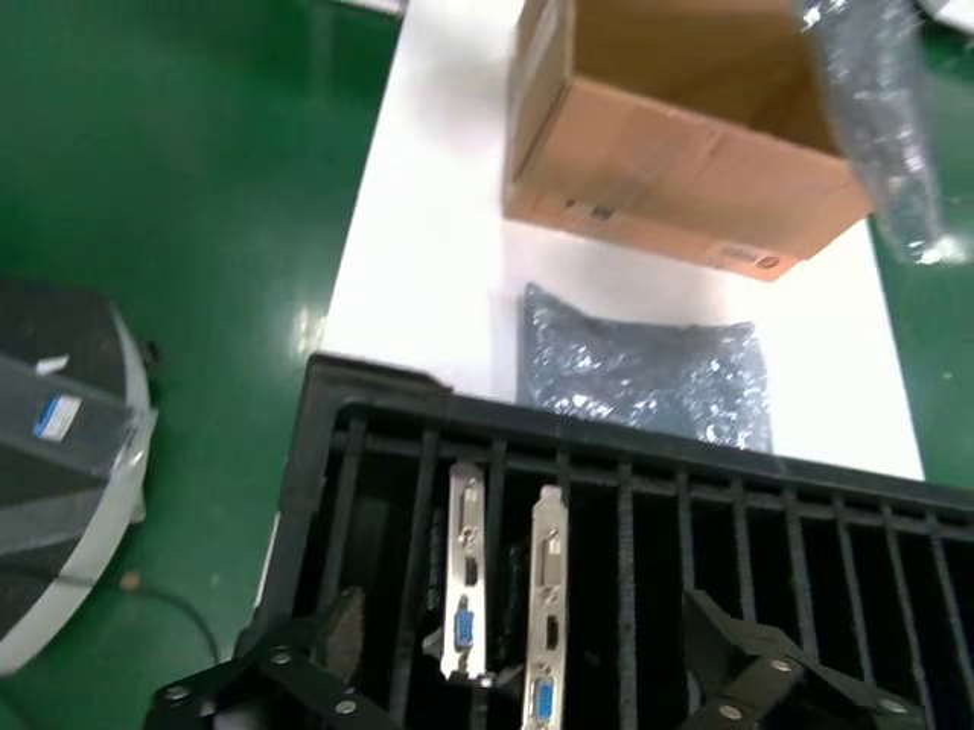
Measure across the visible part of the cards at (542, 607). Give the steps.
True size ≈ 1.8 cm
Edge pixels: (529, 607), (567, 609)
Apparent size = sqrt((567 - 529)^2 + (609 - 607)^2) = 38 px
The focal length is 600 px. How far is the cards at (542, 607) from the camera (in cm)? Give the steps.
Depth = focal length * true size / apparent size = 600 * 1.8 / 38 = 28.4 cm
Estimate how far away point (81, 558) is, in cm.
75.9
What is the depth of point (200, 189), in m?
1.273
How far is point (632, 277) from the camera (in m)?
0.592
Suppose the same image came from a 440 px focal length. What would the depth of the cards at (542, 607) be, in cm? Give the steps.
Depth = focal length * true size / apparent size = 440 * 1.8 / 38 = 20.8 cm
